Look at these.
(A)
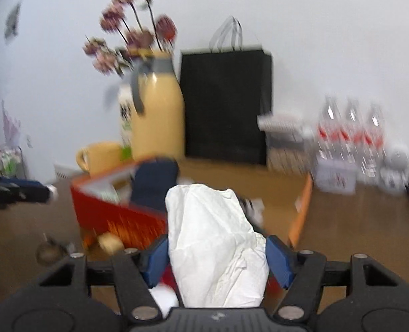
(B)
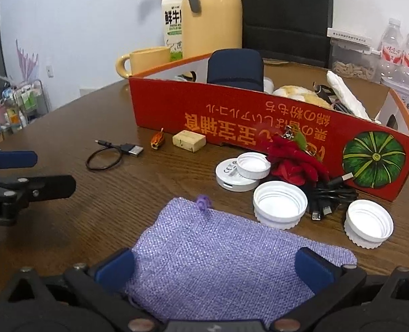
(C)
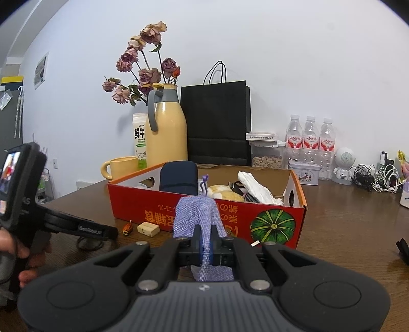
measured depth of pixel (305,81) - 557 mm
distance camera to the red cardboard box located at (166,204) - 274 mm
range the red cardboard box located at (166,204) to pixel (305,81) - 660 mm
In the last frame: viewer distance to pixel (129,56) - 505 mm
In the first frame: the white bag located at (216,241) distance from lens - 119 mm
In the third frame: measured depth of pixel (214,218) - 149 mm
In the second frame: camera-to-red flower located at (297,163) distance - 182 mm
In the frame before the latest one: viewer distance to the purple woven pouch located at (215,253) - 150 mm
